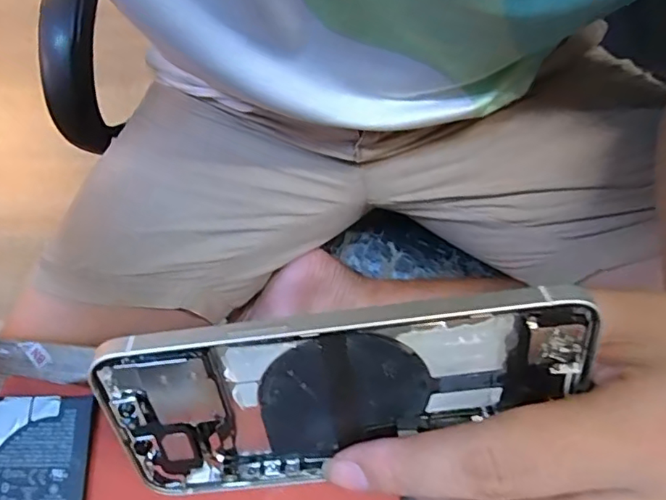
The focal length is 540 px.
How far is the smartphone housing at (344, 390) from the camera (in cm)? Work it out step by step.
Edges: (108, 422), (593, 364)
Physical size: about 15.3 cm
Size in pixels = sqrt((593 - 108)^2 + (422 - 364)^2) = 488 px
Depth = focal length * physical size / size in pixels = 540 * 15.3 / 488 = 16.9 cm
